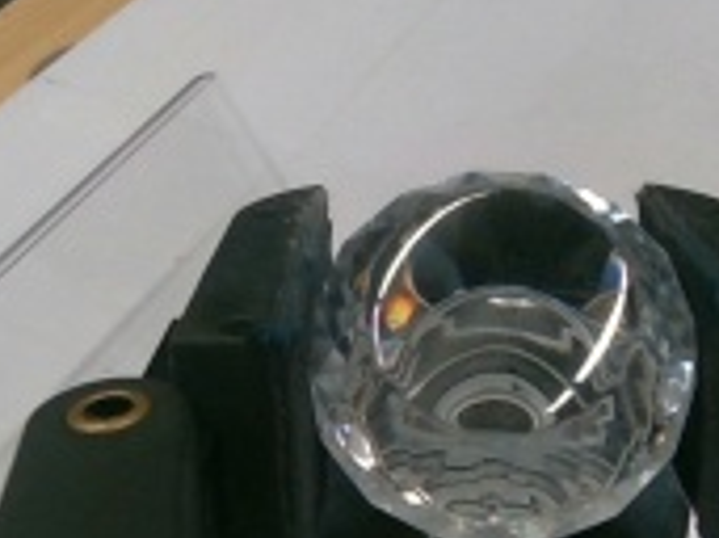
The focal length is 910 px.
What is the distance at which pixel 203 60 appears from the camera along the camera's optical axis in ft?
1.440

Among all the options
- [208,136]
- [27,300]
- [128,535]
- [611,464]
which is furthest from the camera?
[208,136]

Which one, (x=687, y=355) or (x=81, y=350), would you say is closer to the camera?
(x=687, y=355)

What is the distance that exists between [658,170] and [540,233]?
0.267 m

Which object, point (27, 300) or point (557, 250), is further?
point (27, 300)

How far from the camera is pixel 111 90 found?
43.4 centimetres

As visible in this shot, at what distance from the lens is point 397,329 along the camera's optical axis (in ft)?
0.315

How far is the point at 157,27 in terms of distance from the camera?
18.29 inches

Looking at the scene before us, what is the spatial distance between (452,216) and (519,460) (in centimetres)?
2.9

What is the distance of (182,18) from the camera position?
466 mm

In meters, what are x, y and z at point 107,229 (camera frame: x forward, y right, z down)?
(0.249, -0.066, -0.010)

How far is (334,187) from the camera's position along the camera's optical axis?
0.367 meters

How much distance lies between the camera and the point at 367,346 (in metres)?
0.095

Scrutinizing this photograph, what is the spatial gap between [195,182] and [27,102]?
20.3 cm

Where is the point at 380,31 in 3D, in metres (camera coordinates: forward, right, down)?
(0.435, 0.011, -0.111)

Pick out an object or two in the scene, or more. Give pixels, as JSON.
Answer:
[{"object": "clear faceted glass-knobbed stamp", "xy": [502, 359]}]

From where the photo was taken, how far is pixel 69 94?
1.431 ft

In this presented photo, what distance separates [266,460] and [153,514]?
0.71 inches
